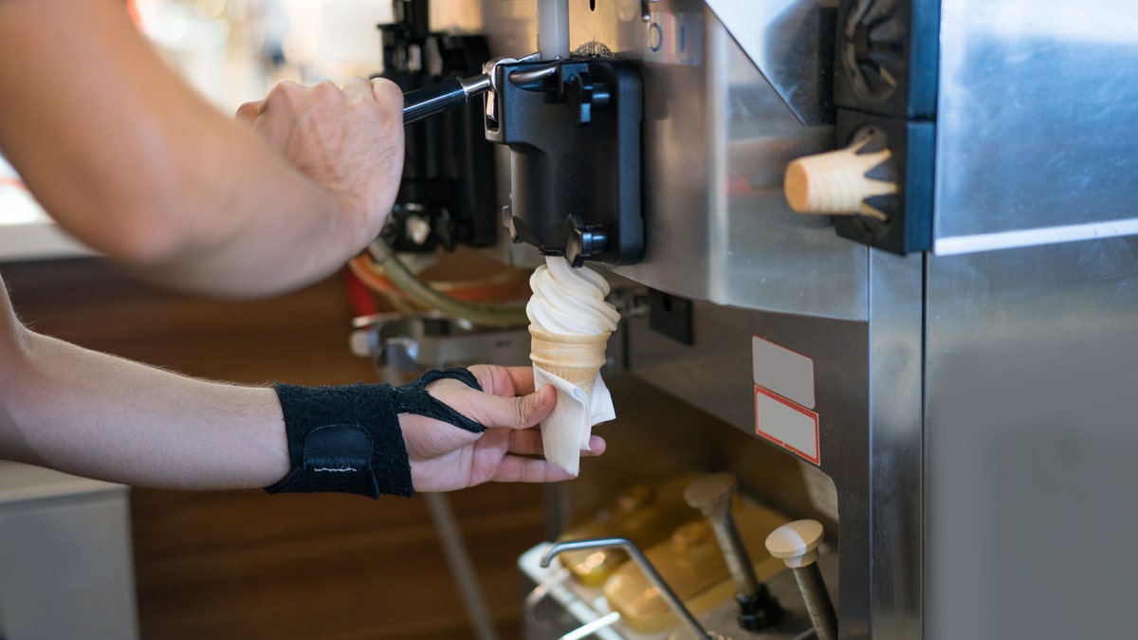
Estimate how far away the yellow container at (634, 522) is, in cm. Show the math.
Edge pixels: (564, 567), (698, 475)
Actual size ≈ 17.9 cm
Size in the image = √((698 - 564)² + (567 - 475)²) = 163 px
Focal length ≈ 1090 px
Distance = focal length · actual size / size in the image = 1090 · 17.9 / 163 = 119.7 cm
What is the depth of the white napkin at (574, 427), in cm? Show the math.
Edge pixels: (563, 379), (576, 476)
Actual size ≈ 6.9 cm
Size in the image = √((576 - 563)² + (476 - 379)²) = 98 px
Distance = focal length · actual size / size in the image = 1090 · 6.9 / 98 = 76.7 cm
